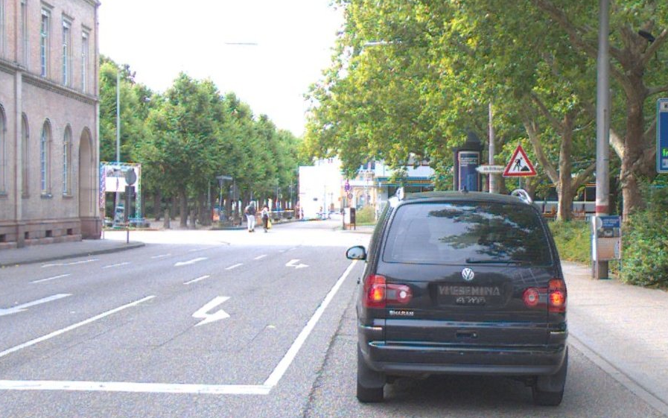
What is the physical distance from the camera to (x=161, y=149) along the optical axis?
7780cm

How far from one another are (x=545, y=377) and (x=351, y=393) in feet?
7.28

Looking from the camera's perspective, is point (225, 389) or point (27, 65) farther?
point (27, 65)

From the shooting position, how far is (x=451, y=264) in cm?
904

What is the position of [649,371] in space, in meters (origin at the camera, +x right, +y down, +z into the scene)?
(3.23, 1.59, 12.11)

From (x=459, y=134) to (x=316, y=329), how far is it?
3812cm

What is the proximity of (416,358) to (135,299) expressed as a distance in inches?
471

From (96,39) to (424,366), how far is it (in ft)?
157

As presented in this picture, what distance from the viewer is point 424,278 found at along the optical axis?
907 cm

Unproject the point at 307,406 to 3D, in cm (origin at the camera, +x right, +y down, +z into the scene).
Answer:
(-21, 156, 997)

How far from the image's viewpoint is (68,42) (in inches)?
2005

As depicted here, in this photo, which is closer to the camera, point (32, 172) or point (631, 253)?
point (631, 253)

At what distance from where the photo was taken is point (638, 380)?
11617mm

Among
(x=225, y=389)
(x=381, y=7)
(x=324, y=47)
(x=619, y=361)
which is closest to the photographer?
(x=225, y=389)

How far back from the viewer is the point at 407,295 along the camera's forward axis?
29.7 feet

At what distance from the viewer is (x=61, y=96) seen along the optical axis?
4920cm

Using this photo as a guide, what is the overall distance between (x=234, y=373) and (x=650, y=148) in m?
18.7

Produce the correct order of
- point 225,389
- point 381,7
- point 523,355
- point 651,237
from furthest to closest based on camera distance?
point 381,7
point 651,237
point 225,389
point 523,355

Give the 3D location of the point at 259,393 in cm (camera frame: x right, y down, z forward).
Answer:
(-65, 155, 1062)

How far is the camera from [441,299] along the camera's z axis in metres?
8.90

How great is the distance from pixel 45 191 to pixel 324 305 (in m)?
30.2

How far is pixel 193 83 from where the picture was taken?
79872 mm

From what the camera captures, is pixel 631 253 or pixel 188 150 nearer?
pixel 631 253
